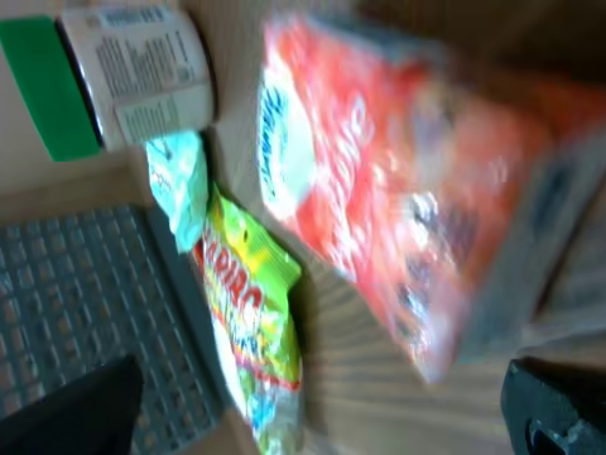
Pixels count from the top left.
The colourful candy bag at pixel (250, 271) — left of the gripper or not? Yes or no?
yes

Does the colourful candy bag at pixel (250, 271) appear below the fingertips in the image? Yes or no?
No.

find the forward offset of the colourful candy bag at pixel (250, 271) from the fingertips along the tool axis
The colourful candy bag at pixel (250, 271) is 122 millimeters ahead.

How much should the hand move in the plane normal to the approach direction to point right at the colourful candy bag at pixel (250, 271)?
The alignment correction needed for the colourful candy bag at pixel (250, 271) in gripper coordinates is 41 millimeters to the left and 45 millimeters down.

